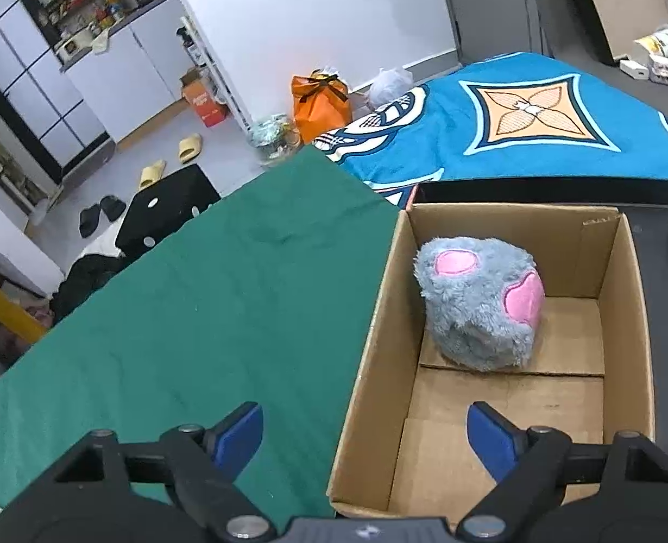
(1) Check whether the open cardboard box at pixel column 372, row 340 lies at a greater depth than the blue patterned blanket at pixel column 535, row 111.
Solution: nope
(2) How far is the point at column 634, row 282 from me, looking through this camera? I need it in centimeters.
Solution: 18.3 cm
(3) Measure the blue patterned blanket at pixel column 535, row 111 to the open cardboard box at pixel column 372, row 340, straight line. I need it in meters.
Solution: 0.424 m
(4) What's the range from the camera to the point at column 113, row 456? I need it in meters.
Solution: 0.076 m
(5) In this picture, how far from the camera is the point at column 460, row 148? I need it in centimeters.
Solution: 46.5 cm
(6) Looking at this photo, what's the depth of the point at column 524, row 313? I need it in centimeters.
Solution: 23.2 cm
